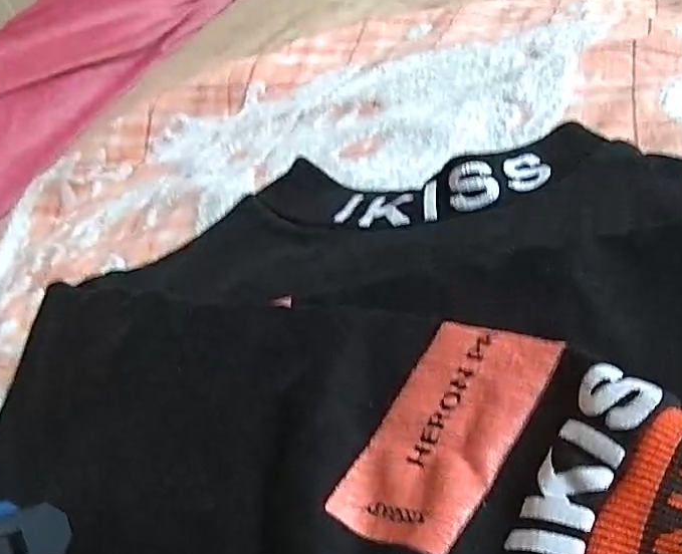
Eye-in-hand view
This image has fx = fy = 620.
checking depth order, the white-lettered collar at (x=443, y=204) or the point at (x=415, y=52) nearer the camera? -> white-lettered collar at (x=443, y=204)
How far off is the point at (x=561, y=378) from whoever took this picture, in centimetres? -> 15
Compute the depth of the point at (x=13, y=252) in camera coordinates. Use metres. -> 0.53
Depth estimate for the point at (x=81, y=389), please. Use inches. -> 10
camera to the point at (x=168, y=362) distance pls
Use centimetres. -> 23
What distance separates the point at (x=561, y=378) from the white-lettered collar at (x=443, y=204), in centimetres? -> 11
